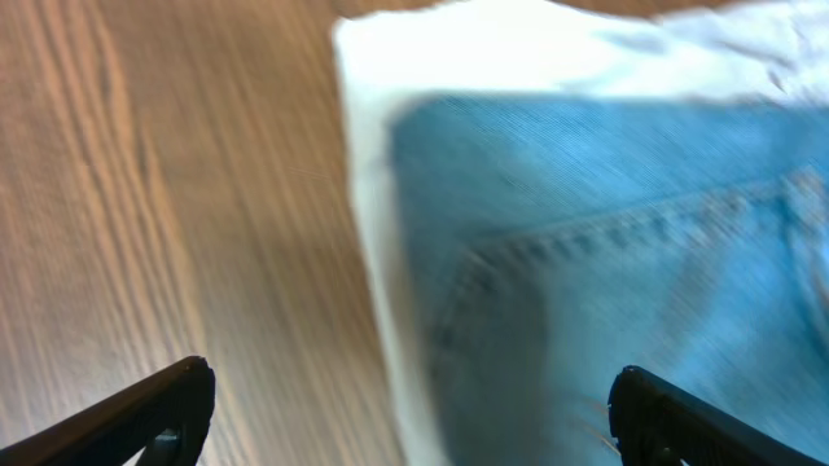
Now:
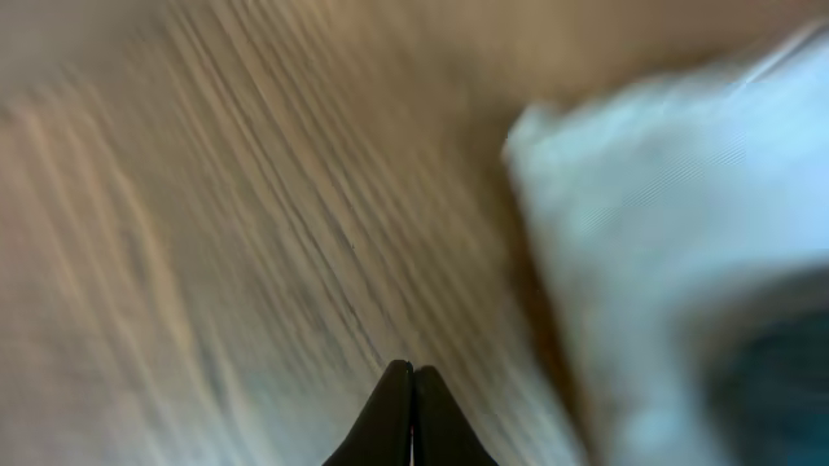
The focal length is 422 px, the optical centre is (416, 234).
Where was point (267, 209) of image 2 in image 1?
[199, 68]
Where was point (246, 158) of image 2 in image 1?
[191, 34]
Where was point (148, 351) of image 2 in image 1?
[100, 143]
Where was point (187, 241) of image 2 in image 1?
[140, 79]
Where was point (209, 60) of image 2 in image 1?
out of view
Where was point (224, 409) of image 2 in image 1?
[145, 187]
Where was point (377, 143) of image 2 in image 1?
[278, 41]
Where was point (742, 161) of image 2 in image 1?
[492, 91]
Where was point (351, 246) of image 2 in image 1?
[249, 100]
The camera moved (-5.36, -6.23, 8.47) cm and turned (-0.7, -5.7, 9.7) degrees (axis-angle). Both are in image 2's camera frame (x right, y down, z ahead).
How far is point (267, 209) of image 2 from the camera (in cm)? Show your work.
Same point in image 1: (199, 68)
Lens distortion: small
With the camera's turn undone = (199, 68) rotated by (0.7, 5.7, -9.7) degrees = (225, 104)
Parallax in y = 104 − 209 = -105 px
Pixels from centre = 104 − 234 = -130 px
Depth = (focal length × move down − pixels from centre × move ahead) / parallax = (422 × (-6.23) − (-130) × 8.47) / (-105) = (-2629.06 − (-1101.1)) / (-105) = -1527.96 / (-105) = 14.6 cm
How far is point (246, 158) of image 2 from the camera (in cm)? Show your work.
Same point in image 1: (191, 34)
Lens distortion: small
With the camera's turn undone = (191, 34) rotated by (0.7, 5.7, -9.7) degrees = (212, 73)
Parallax in y = 73 − 158 = -85 px
Pixels from centre = 73 − 234 = -161 px
Depth = (focal length × move down − pixels from centre × move ahead) / parallax = (422 × (-6.23) − (-161) × 8.47) / (-85) = (-2629.06 − (-1363.67)) / (-85) = -1265.39 / (-85) = 14.9 cm
